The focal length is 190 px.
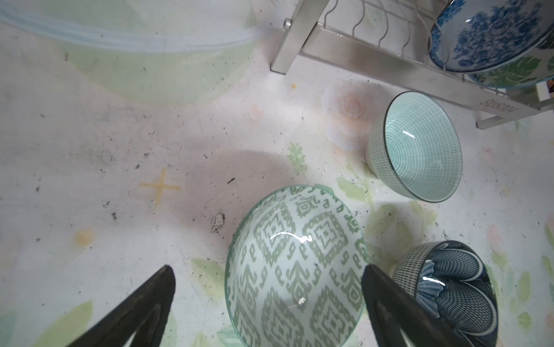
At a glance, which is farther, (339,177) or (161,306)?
(339,177)

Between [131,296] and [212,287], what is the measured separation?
0.389 feet

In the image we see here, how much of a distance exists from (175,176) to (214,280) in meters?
0.096

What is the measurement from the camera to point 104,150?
0.167 m

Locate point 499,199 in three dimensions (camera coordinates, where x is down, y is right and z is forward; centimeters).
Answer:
(5.1, 38.6, 32.7)

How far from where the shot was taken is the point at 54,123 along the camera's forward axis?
0.523 ft

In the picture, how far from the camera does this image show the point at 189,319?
0.544 feet

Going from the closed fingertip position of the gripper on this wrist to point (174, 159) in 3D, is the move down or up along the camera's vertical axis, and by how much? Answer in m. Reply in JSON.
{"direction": "up", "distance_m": 0.057}

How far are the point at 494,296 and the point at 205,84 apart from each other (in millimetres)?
361

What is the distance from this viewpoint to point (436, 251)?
21.5cm

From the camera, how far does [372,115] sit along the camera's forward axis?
26.9cm

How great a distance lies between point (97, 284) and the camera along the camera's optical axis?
5.94 inches

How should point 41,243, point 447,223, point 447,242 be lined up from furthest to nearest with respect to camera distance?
point 447,223
point 447,242
point 41,243

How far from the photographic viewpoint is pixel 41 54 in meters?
0.164

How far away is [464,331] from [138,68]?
1.364ft

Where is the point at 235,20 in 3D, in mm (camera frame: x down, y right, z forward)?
(-159, -40, 227)

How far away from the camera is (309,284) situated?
188mm

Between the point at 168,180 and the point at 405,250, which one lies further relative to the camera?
the point at 405,250

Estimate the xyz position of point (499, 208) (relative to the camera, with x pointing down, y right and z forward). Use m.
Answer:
(0.064, 0.382, 0.323)

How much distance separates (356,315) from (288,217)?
0.295 ft

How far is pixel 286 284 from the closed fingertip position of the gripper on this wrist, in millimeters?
108

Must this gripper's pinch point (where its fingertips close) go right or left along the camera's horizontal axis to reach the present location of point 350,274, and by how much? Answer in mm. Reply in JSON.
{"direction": "right", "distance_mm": 72}

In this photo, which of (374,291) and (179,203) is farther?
(179,203)

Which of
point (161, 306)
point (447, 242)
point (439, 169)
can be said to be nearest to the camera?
point (161, 306)

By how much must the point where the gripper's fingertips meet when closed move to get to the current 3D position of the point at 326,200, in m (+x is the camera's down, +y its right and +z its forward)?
(-0.024, 0.049, 0.074)

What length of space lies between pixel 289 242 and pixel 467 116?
0.384 meters

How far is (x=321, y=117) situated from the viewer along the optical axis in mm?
242
